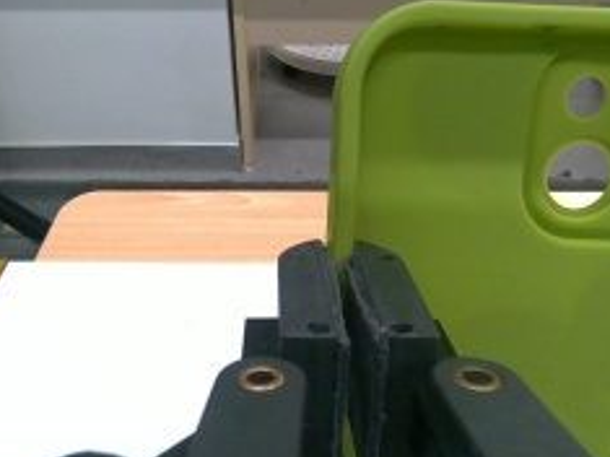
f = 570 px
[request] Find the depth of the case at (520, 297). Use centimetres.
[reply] 11.0 cm
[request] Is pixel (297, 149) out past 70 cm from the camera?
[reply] yes
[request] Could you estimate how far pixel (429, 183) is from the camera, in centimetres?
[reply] 9.9 cm
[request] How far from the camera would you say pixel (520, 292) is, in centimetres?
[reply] 10.9 cm
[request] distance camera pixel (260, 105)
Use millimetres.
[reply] 1763 mm
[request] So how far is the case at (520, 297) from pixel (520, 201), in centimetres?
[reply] 2.0 cm
